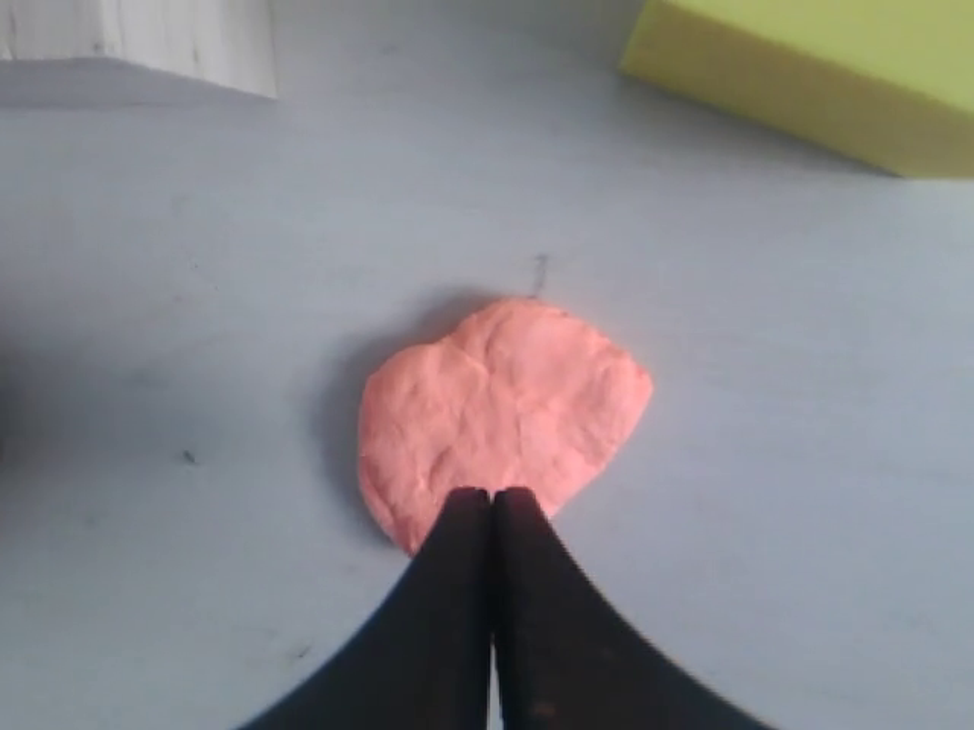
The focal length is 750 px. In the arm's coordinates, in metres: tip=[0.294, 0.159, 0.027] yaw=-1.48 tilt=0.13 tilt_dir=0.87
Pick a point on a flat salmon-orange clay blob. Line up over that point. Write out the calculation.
Flat salmon-orange clay blob: pixel (512, 405)
Where the gripper would land: (505, 458)
Error right in the image ≈ 0.001 m
Error up in the image ≈ 0.011 m
Image right, in the arm's axes = (cos(yaw), sin(yaw)) = (cos(-1.48), sin(-1.48)) = (0.091, -0.996)
Image up, in the arm's axes = (-sin(yaw), cos(yaw)) = (0.996, 0.091)
Move = error right * image right + error up * image up = 0.001 * (0.091, -0.996) + 0.011 * (0.996, 0.091) = (0.011, 0.000) m
New position = tip + move = (0.294, 0.159) + (0.011, 0.000) = (0.305, 0.159) m
Length of the move = sqrt(0.011^2 + 0.000^2) = 0.011 m
Lined up already (within 0.02 m)? 0.011 < 0.02, so yes
